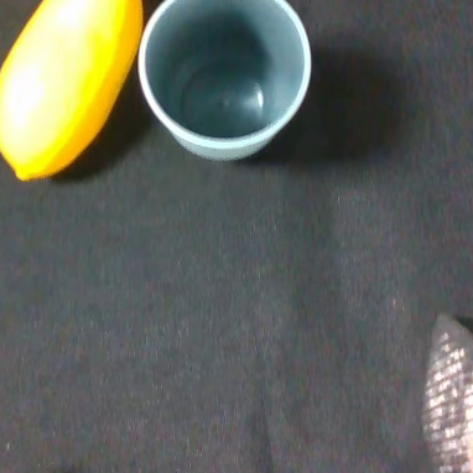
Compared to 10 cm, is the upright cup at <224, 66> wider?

No.

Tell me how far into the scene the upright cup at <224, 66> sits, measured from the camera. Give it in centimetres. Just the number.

42.2

